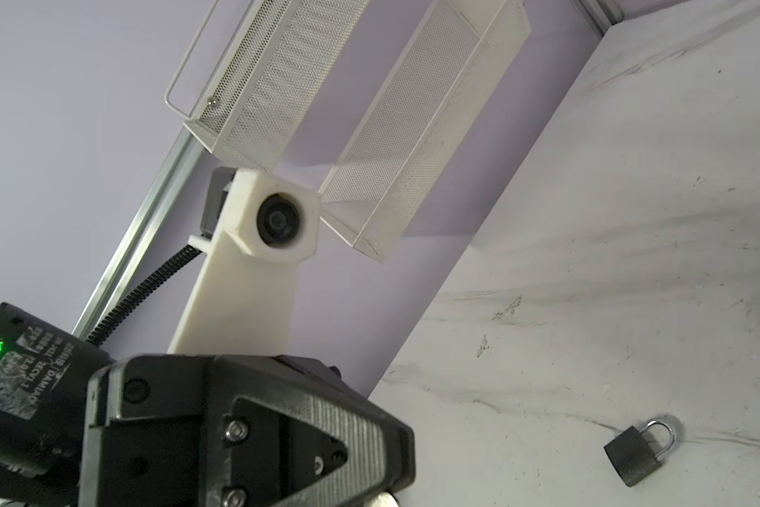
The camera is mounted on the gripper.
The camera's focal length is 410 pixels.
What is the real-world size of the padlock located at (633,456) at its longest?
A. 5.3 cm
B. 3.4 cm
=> A.
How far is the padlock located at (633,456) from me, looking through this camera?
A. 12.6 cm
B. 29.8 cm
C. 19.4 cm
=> B.
